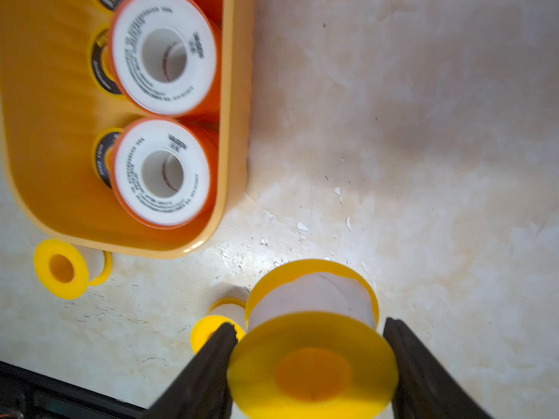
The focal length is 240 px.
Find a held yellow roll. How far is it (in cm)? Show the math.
Location: (313, 375)
Opposite edges: (241, 340), (385, 340)
Span in pixels = 385 - 241 = 144 px
Real span ≈ 4.6 cm
Distance = focal length × real span / span in pixels = 240 × 4.6 / 144 = 7.7 cm
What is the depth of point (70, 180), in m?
0.20
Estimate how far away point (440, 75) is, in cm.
18.3
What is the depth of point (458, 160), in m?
0.19
